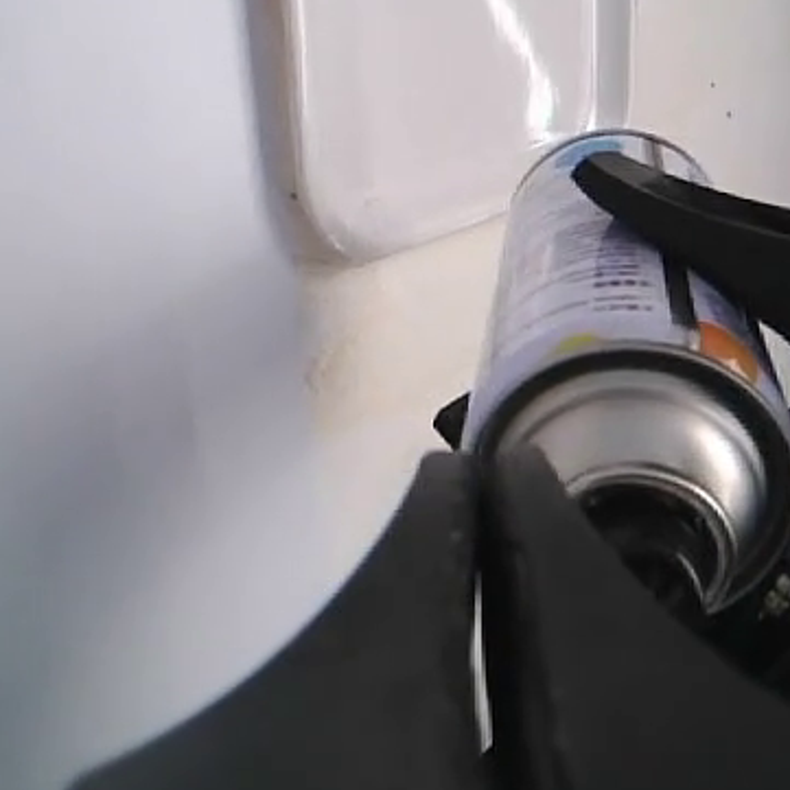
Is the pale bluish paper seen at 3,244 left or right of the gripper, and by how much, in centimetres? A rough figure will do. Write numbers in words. Ten centimetres to the left
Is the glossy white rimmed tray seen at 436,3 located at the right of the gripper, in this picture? Nope
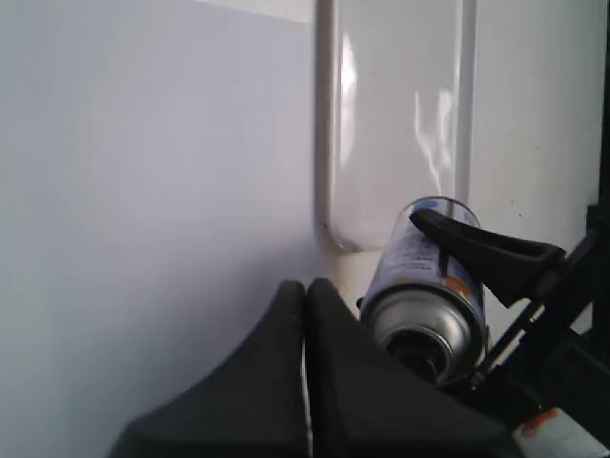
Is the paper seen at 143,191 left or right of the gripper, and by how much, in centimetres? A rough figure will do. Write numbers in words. Nine centimetres to the left
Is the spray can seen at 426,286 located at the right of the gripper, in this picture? Yep
